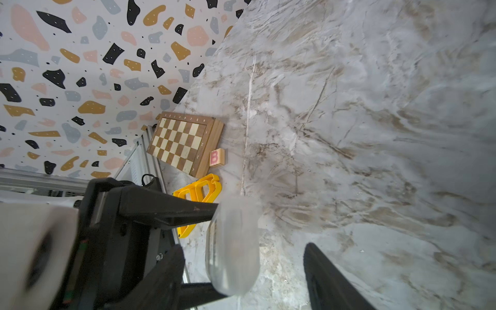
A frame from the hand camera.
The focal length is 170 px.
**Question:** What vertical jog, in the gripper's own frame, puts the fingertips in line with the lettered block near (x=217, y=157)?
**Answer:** 7.2 centimetres down

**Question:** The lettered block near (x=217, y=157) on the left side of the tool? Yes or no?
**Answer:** Yes

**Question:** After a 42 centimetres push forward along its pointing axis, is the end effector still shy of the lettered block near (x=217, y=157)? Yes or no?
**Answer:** No

